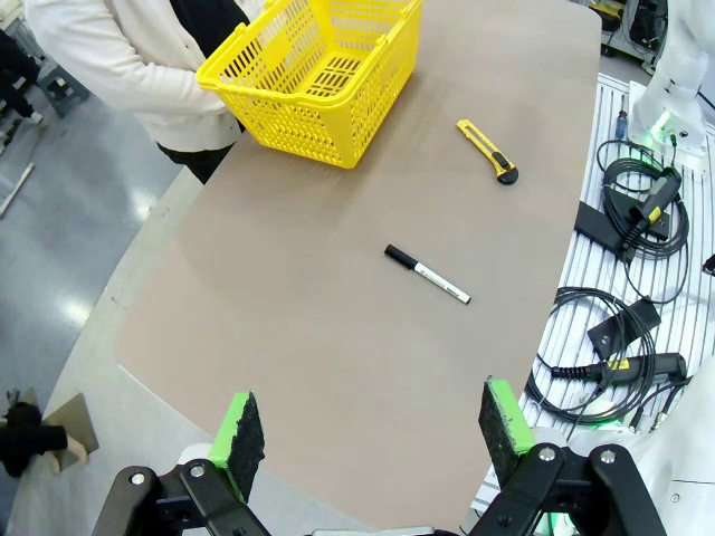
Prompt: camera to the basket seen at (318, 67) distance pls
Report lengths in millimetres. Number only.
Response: 737

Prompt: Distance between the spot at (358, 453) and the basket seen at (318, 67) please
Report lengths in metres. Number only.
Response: 0.693

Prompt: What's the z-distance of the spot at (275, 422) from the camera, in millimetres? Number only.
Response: 500

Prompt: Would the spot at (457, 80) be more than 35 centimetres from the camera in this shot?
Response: yes

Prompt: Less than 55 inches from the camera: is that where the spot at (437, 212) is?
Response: yes

